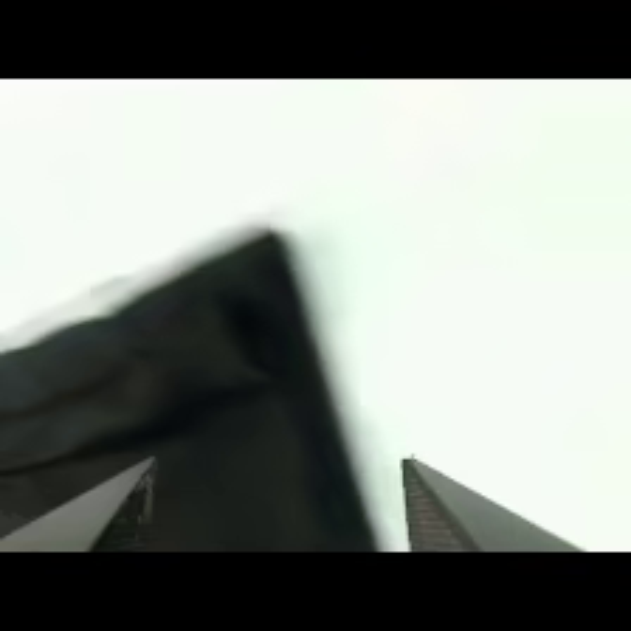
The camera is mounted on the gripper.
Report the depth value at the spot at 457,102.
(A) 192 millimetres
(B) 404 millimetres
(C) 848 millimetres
(A)
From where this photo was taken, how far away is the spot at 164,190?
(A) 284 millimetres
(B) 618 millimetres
(A)
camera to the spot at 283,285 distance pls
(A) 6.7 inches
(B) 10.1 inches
(B)
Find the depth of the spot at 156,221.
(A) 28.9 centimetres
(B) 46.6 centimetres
(A)
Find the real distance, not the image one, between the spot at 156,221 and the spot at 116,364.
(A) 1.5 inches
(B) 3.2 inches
(B)
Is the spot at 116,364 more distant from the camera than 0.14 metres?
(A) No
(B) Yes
(B)
